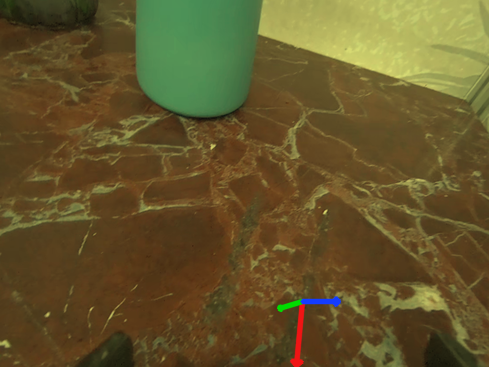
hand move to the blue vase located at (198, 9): left 51 mm; up 91 mm; forward 172 mm
